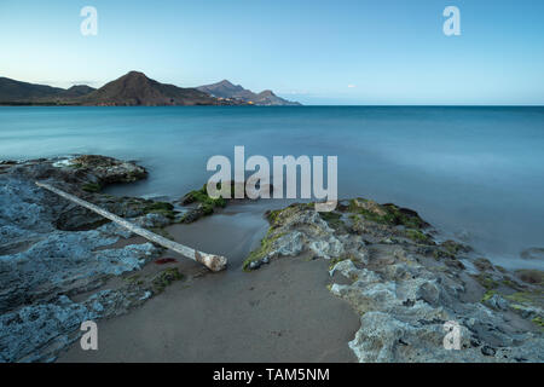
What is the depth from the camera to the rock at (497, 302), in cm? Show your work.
Edge pixels: (484, 297), (508, 306)
Physical size across the view ≈ 36.6 cm
Apparent size = √((508 − 484)² + (306 − 297)²) = 26 px
Focal length ≈ 260 px
Distance = focal length × physical size ÷ apparent size = 260 × 36.6 ÷ 26 = 366.0 cm
